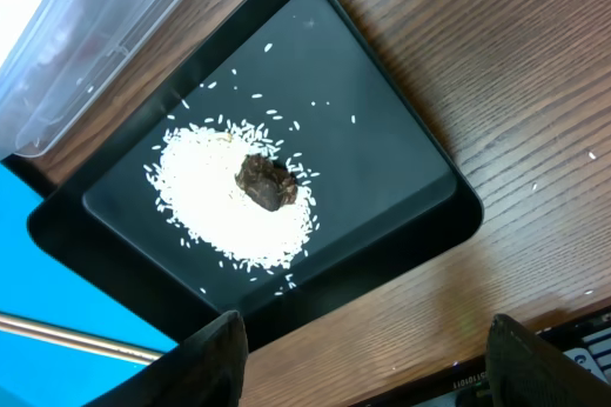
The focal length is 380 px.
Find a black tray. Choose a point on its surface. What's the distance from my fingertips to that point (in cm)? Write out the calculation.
Where the fingertips would meet: pixel (363, 334), depth ≈ 9.5 cm
Black tray: pixel (405, 212), depth ≈ 28.8 cm
Forward = object depth - fingertip depth = 28.8 - 9.5 = 19.3 cm
Right of the fingertips ≈ 3.1 cm
Down from the fingertips ≈ -2.1 cm
Total distance = sqrt(forward^2 + right^2 + down^2) = sqrt(19.3^2 + 3.1^2 + (-2.1)^2) = 19.7 cm
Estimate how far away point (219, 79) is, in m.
0.241
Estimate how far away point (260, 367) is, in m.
0.397
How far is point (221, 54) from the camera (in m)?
0.231
